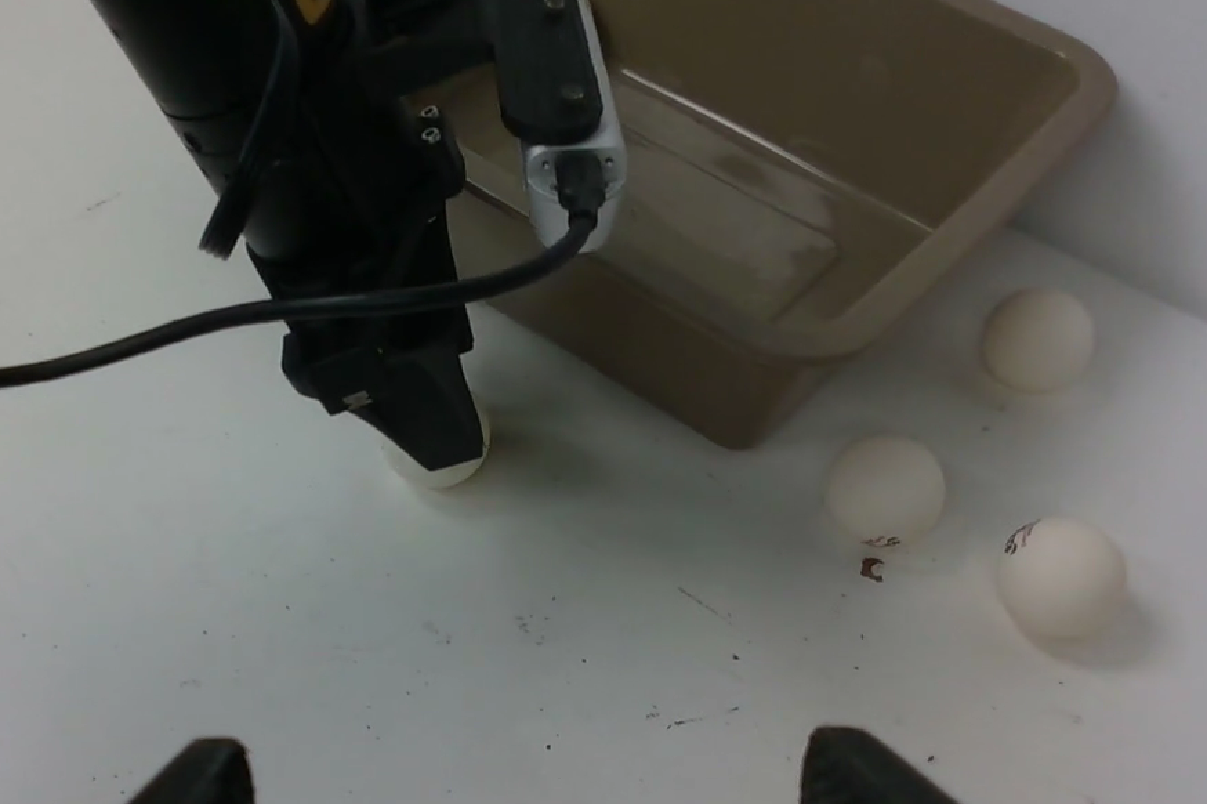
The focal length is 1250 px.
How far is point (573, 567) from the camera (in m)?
0.443
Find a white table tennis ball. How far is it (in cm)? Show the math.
Position in the image: (1043, 325)
Edge pixels: (1038, 289), (1038, 391)
Size in pixels = 391 - 289 = 102 px
Real size ~ 3.9 cm
Distance = focal length * real size / size in pixels = 1250 * 3.9 / 102 = 47.8 cm
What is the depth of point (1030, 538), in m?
0.419
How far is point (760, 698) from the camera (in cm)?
41.4
